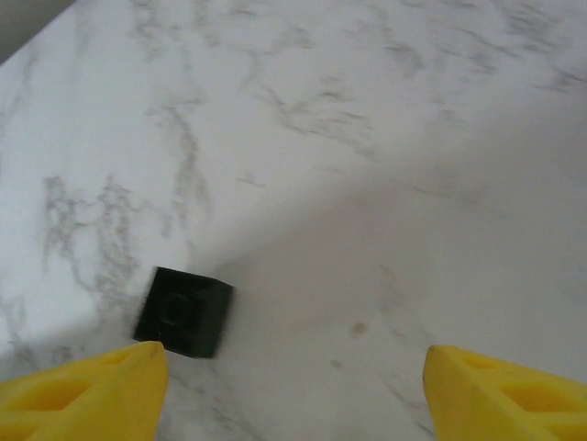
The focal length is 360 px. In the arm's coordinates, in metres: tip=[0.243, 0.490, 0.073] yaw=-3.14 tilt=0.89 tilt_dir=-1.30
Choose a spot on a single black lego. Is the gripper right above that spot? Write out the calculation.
Single black lego: pixel (184, 311)
Where the gripper would land: (339, 370)
Offset right in the picture ≈ -0.058 m
Offset up in the picture ≈ 0.021 m
Picture right, in the arm's axes = (cos(yaw), sin(yaw)) = (cos(-3.14), sin(-3.14)) = (-1.000, -0.002)
Picture up, in the arm's axes = (-sin(yaw), cos(yaw)) = (0.002, -1.000)
Move = offset right × picture right + offset up × picture up = -0.058 × (-1.000, -0.002) + 0.021 × (0.002, -1.000) = (0.058, -0.021) m
Target = tip + move = (0.243, 0.490) + (0.058, -0.021) = (0.301, 0.469) m
Distance to move = √(0.058² + (-0.021)²) = 0.062 m
Lined up (within 0.02 m)? 0.062 ≥ 0.02, so no
